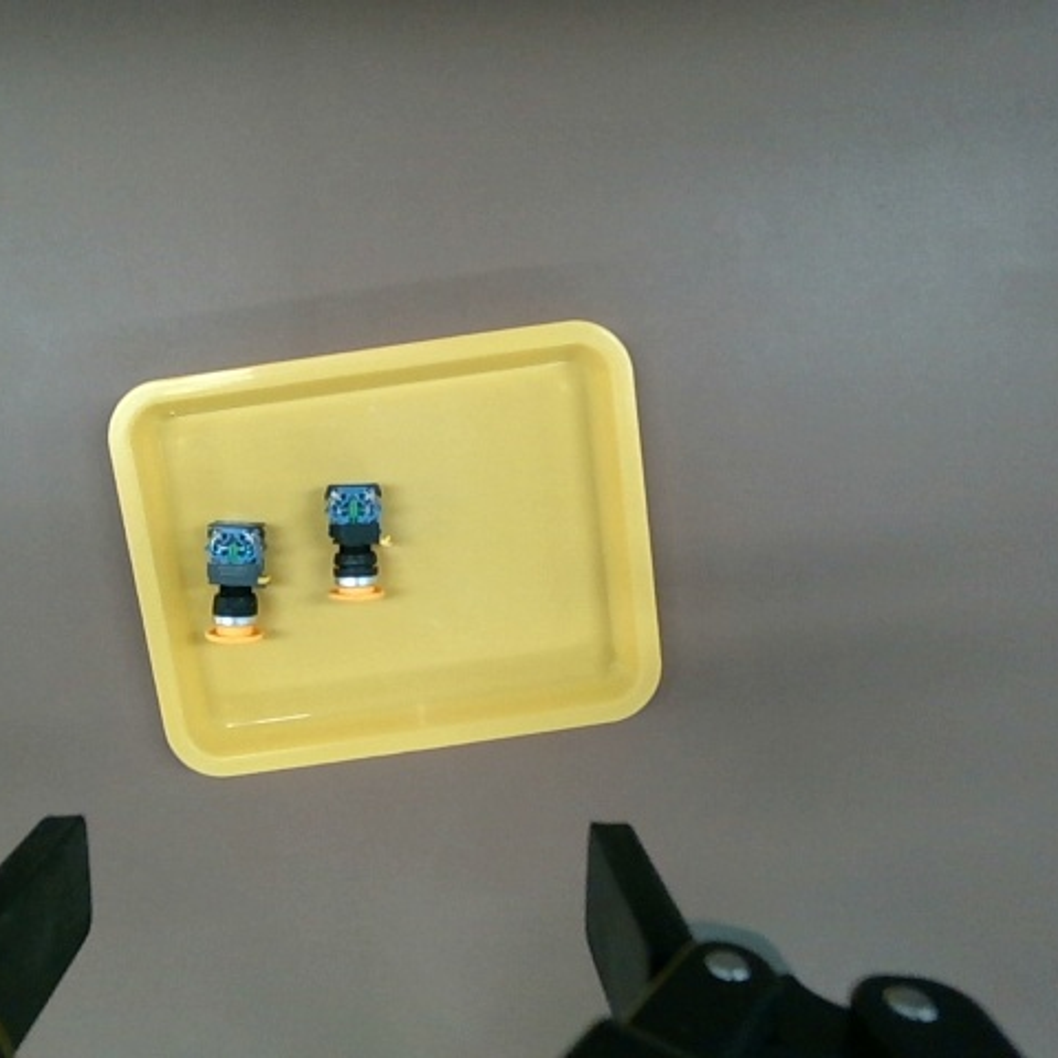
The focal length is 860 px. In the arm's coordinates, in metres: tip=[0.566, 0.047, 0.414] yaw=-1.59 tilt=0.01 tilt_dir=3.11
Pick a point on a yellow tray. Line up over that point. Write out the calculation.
Yellow tray: at (514, 622)
Going straight down, the gripper lands at: (382, 550)
Gap right in the picture ≈ 0.090 m
Gap up in the picture ≈ -0.054 m
Picture right, in the arm's axes = (cos(yaw), sin(yaw)) = (cos(-1.59), sin(-1.59)) = (-0.019, -1.000)
Picture up, in the arm's axes = (-sin(yaw), cos(yaw)) = (1.000, -0.019)
Move = gap right × picture right + gap up × picture up = 0.090 × (-0.019, -1.000) + (-0.054) × (1.000, -0.019) = (-0.056, -0.089) m
Goal = tip + move = (0.566, 0.047) + (-0.056, -0.089) = (0.510, -0.042) m
Distance to move = √((-0.056)² + (-0.089)²) = 0.105 m
Lined up already (within 0.02 m)? 0.105 ≥ 0.02, so no
